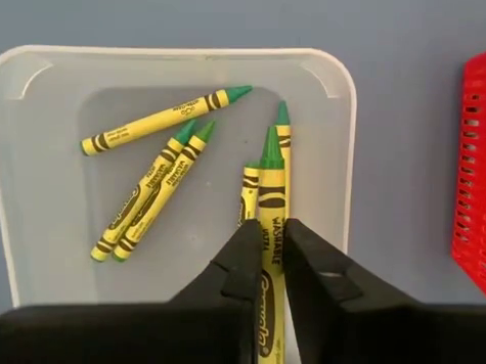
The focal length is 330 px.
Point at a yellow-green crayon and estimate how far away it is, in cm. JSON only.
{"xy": [215, 101], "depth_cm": 16.9}
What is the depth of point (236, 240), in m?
0.084
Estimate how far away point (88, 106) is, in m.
0.169
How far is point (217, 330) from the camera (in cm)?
3.5
